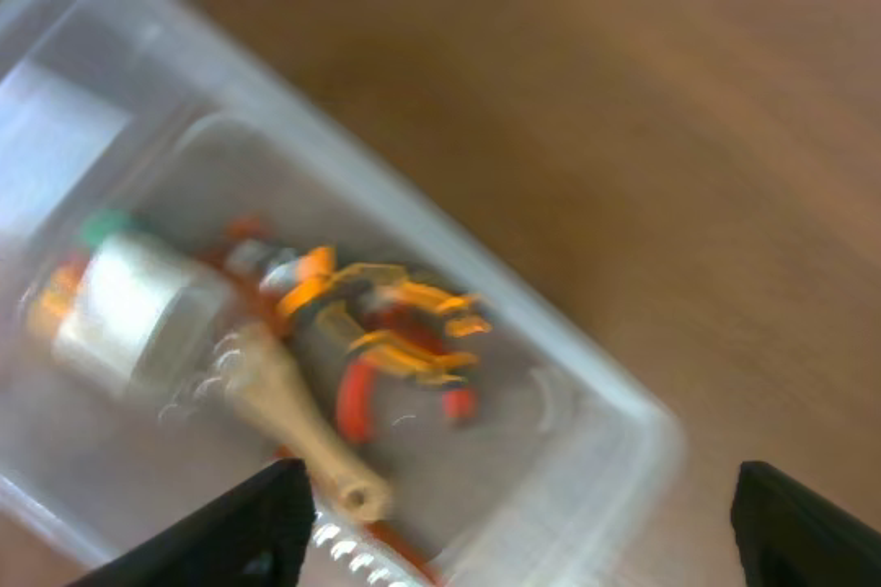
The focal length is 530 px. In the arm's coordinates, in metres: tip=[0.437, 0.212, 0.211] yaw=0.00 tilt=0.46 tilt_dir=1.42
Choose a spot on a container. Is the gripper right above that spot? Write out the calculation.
Container: at (155, 129)
Where the gripper would land: (488, 361)
Offset right in the picture ≈ -0.194 m
Offset up in the picture ≈ 0.134 m
Picture right, in the arm's axes = (cos(yaw), sin(yaw)) = (cos(0.00), sin(0.00)) = (1.000, 0.000)
Picture up, in the arm's axes = (-sin(yaw), cos(yaw)) = (0.000, 1.000)
Move = offset right × picture right + offset up × picture up = -0.194 × (1.000, 0.000) + 0.134 × (0.000, 1.000) = (-0.194, 0.134) m
Goal = tip + move = (0.437, 0.212) + (-0.194, 0.134) = (0.243, 0.346) m
Length of the move = √((-0.194)² + 0.134²) = 0.236 m
Lined up (within 0.02 m)? 0.236 ≥ 0.02, so no
